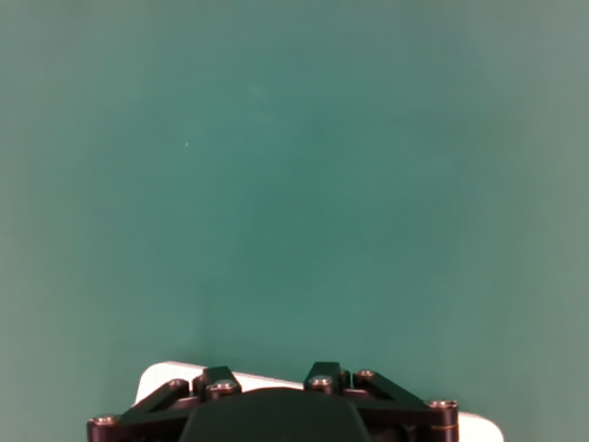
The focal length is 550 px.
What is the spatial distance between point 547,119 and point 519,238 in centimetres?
8.5

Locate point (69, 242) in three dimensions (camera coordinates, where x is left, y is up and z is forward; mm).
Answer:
(151, -14, 367)

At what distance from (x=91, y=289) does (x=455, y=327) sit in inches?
9.25

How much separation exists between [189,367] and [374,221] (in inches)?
5.89

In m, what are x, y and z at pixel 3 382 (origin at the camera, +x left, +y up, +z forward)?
(0.185, -0.102, 0.346)

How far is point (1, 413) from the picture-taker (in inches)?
13.45

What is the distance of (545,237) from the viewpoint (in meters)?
0.36

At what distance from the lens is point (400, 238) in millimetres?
363

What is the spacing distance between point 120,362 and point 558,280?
28.2 cm

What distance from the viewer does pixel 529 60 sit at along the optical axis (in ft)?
1.28

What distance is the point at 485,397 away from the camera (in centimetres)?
34.0

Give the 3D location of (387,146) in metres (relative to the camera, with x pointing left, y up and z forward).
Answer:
(-0.063, 0.050, 0.378)

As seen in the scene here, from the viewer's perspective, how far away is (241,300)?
356mm

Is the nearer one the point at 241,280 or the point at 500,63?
the point at 241,280

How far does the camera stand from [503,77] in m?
0.39

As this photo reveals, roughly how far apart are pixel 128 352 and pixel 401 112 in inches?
9.51

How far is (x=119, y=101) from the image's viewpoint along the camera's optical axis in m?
0.39

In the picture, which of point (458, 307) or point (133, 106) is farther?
point (133, 106)

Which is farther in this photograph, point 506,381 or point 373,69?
point 373,69

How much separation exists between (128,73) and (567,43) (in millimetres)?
308

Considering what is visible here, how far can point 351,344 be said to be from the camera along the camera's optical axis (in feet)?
1.14
